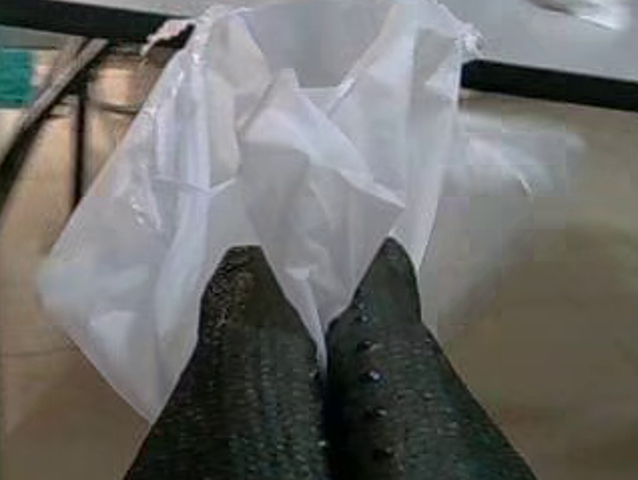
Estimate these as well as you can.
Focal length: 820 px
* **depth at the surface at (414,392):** 66 millimeters
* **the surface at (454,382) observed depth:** 71 millimeters
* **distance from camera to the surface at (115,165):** 136 millimeters
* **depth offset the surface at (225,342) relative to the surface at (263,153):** -30 millimeters
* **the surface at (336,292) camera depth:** 85 millimeters
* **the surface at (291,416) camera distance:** 63 millimeters
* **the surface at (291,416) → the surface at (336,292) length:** 24 millimeters
